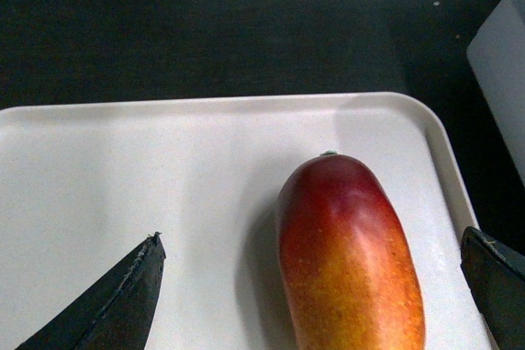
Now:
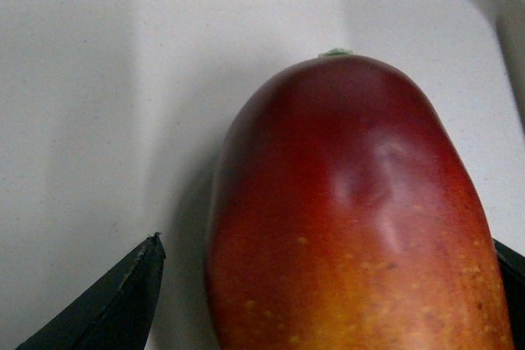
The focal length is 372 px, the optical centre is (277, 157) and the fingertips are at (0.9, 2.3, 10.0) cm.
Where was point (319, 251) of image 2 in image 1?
[327, 234]
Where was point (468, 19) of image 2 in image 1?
[407, 129]
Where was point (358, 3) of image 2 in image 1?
[343, 122]
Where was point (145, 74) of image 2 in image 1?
[227, 162]
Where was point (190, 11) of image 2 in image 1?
[250, 129]
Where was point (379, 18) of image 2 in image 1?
[355, 130]
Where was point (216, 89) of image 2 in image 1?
[265, 170]
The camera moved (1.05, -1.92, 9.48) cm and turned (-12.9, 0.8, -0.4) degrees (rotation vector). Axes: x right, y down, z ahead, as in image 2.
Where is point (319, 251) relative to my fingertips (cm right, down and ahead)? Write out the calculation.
In image 1: (327, 234)
Lens distortion: small
Without the rotation = (327, 234) rotated by (12.9, -0.8, 0.4) degrees = (320, 149)
Parallax in y = 149 - 251 = -102 px
Pixels from centre = 149 - 157 = -8 px
Depth = (focal length × move down - pixels from centre × move ahead) / parallax = (372 × (-1.92) - (-8) × 9.48) / (-102) = (-714.24 - (-75.84)) / (-102) = -638.4 / (-102) = 6.3 cm
Right of the camera = (x - centre x) × depth / focal length = (319 - 277) × 6.3 / 372 = 0.7 cm
Down from the camera = (y - centre y) × depth / focal length = (251 - 157) × 6.3 / 372 = 1.6 cm
Offset = (right, down, depth) - fingertips = (0.7, 1.6, 6.3) - (0.9, 2.3, 10.0) = (-0.2, -0.7, -3.7) cm
Is that point where the fingertips would close? no
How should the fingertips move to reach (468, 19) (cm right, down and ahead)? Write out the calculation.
In image 1: (407, 129)
Lens distortion: small
Without the rotation = (407, 129) rotated by (12.9, -0.8, 0.4) degrees = (407, 43)
Parallax in x = 407 - 468 = -61 px
Pixels from centre = 407 - 277 = 130 px
Depth = (focal length × move right - pixels from centre × move ahead) / parallax = (372 × 1.05 - 130 × 9.48) / (-61) = (390.6 - 1232.4) / (-61) = -841.8 / (-61) = 13.8 cm
Right of the camera = (x - centre x) × depth / focal length = (468 - 277) × 13.8 / 372 = 7.1 cm
Down from the camera = (y - centre y) × depth / focal length = (19 - 157) × 13.8 / 372 = -5.1 cm
Offset = (right, down, depth) - fingertips = (7.1, -5.1, 13.8) - (0.9, 2.3, 10.0) = (6.2, -7.4, 3.8) cm
Is that point where the fingertips would close? no
